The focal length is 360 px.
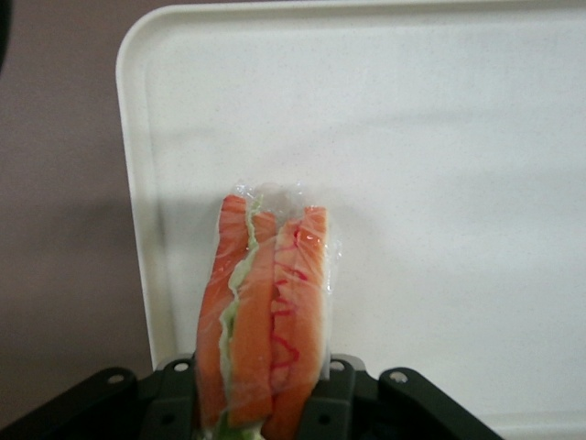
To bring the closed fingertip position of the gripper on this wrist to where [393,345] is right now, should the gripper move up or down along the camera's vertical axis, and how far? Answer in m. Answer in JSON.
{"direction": "down", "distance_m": 0.023}

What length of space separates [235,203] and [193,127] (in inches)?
2.28

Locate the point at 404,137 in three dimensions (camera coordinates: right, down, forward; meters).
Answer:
(0.061, -0.049, 0.199)

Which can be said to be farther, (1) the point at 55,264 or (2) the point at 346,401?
(1) the point at 55,264

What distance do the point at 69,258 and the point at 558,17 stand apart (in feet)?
1.001

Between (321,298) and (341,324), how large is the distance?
113 millimetres

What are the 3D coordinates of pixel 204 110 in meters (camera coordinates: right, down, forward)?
(-0.050, -0.063, 0.194)

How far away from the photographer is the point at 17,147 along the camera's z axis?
0.198 metres

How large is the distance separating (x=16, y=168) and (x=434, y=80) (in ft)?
0.785

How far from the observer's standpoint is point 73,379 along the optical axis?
8.87 inches

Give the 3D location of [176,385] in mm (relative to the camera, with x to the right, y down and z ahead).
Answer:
(-36, 49, 107)

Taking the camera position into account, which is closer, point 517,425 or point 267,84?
point 267,84

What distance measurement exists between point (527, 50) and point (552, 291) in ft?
0.468

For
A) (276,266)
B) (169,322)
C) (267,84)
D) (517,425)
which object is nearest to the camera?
(276,266)

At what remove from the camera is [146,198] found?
0.199 meters

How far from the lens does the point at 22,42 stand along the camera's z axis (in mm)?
189

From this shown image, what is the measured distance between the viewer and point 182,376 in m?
0.112

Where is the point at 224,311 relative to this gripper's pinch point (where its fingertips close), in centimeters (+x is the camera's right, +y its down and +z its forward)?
(-1.1, -2.5, -4.9)

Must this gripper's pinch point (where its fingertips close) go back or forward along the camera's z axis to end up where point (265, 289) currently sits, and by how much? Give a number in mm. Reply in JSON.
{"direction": "back", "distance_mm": 48}

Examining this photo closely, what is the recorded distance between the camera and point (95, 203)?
0.205 m

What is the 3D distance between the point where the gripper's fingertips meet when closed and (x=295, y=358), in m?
0.069

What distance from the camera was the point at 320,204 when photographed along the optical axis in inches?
8.06

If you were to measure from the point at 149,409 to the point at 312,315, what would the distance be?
5.0cm

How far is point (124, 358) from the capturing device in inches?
8.79

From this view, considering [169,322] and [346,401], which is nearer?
[346,401]

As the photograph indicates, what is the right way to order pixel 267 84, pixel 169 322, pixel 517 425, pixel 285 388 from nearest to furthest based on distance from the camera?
pixel 285 388 < pixel 267 84 < pixel 169 322 < pixel 517 425

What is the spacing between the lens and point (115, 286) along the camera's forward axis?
0.214 m
